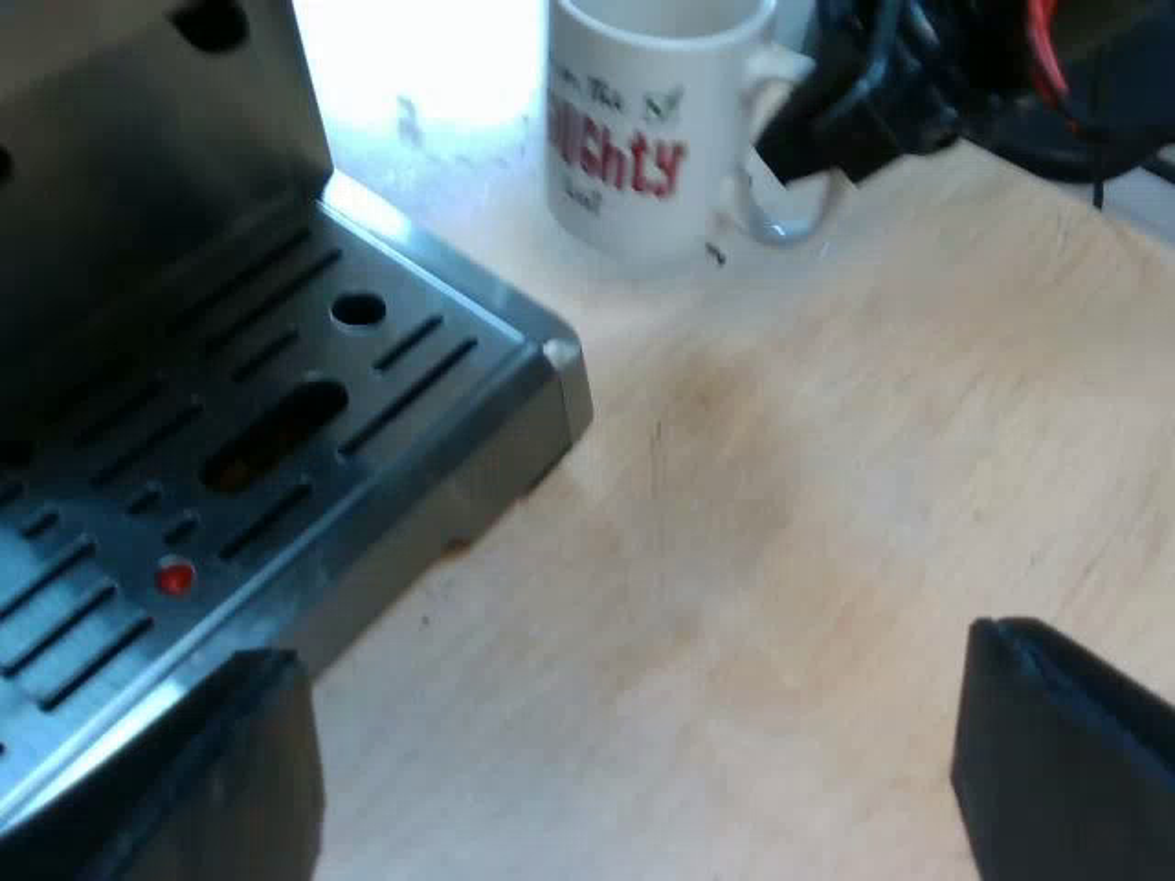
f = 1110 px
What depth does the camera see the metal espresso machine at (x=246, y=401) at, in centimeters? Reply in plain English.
Around 36.0 cm.
